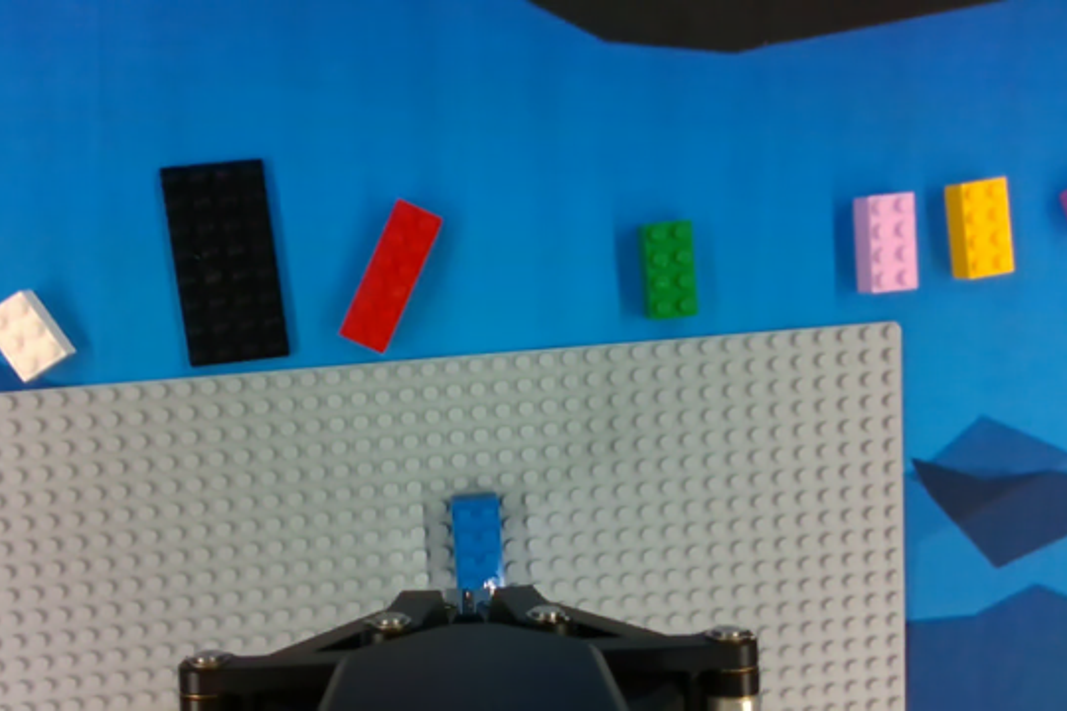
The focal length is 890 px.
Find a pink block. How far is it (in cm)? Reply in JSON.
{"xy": [880, 210], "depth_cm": 29.7}
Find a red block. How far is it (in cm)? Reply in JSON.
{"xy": [411, 230], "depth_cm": 28.6}
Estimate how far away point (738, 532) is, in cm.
31.3
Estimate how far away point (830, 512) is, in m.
0.316
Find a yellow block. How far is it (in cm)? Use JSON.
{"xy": [977, 200], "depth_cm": 30.2}
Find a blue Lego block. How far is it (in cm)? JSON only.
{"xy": [477, 506], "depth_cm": 29.9}
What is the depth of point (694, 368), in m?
0.307
